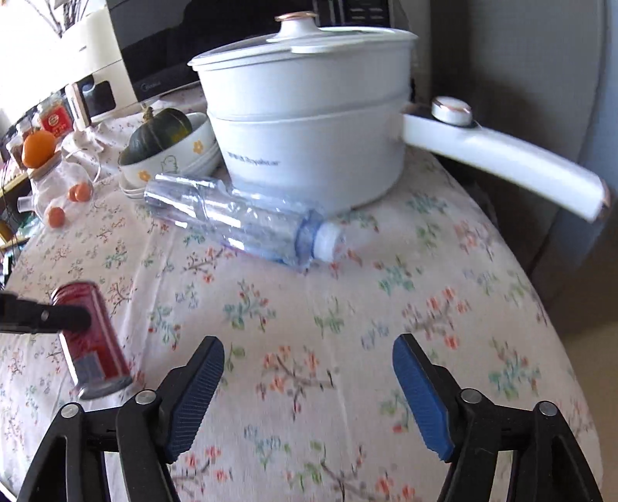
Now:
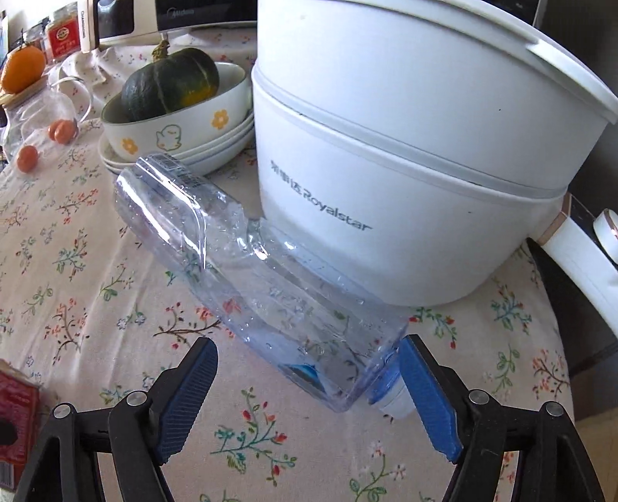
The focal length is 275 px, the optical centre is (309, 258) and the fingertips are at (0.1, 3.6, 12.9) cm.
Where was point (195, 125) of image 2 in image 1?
[183, 153]
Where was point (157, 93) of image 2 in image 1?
[154, 139]
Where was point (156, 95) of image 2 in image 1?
[154, 141]
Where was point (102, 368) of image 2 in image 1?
[147, 301]
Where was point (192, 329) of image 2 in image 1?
[204, 262]
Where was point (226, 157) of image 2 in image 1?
[208, 170]
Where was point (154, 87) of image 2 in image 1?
[151, 136]
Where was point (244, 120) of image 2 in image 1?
[213, 145]
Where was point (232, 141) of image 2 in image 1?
[209, 158]
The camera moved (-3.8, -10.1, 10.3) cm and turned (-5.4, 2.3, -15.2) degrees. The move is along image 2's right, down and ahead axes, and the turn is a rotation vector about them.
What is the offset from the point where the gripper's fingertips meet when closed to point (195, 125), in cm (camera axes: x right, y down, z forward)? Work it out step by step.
Match in image 1: (183, 153)
Lens distortion: too large to triangulate
Depth ≈ 21.2 cm
Right of the camera ≈ -10.3 cm
Down from the camera ≈ -12.0 cm
Offset = (right, down, depth) - fingertips = (-10.3, -12.0, 21.2) - (0.1, 3.6, 12.9) = (-10.4, -15.6, 8.3) cm
Between the fingers? no
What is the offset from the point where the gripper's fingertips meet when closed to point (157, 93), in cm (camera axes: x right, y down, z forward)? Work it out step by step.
Match in image 1: (154, 139)
Lens distortion: too large to triangulate
Depth ≈ 18.6 cm
Right of the camera ≈ -13.7 cm
Down from the camera ≈ -14.8 cm
Offset = (right, down, depth) - fingertips = (-13.7, -14.8, 18.6) - (0.1, 3.6, 12.9) = (-13.8, -18.4, 5.7) cm
Between the fingers? no
